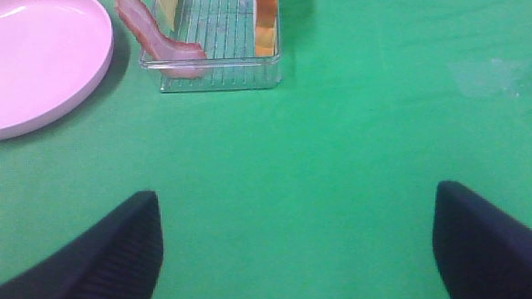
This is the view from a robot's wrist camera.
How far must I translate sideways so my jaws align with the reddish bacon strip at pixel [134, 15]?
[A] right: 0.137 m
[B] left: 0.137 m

[B]

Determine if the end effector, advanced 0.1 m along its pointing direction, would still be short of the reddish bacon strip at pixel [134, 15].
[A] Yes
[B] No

[A]

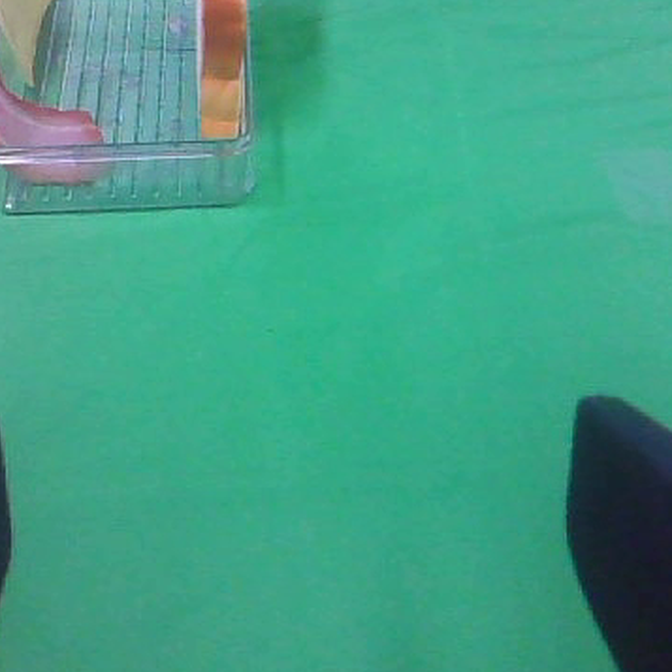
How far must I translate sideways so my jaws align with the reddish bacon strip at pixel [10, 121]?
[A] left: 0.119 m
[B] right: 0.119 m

[A]

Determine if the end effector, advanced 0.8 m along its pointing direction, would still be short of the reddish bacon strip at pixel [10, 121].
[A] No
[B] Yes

[A]

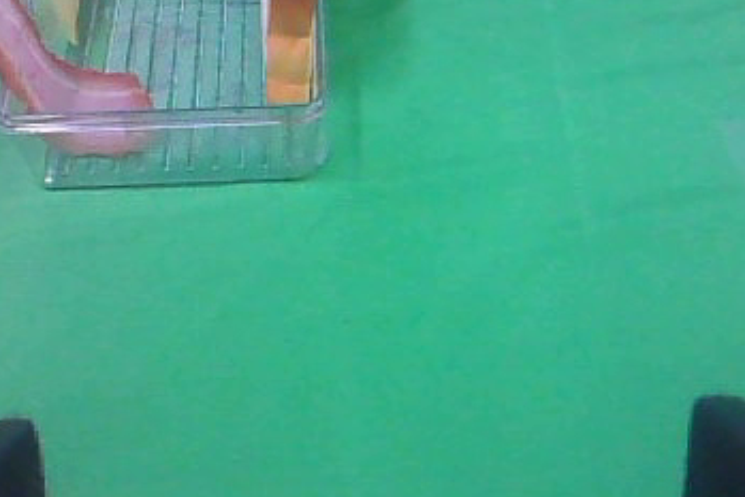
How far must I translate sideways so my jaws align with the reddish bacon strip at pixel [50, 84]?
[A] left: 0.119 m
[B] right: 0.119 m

[A]

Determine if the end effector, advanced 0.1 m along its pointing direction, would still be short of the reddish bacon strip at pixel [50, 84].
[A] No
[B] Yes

[B]

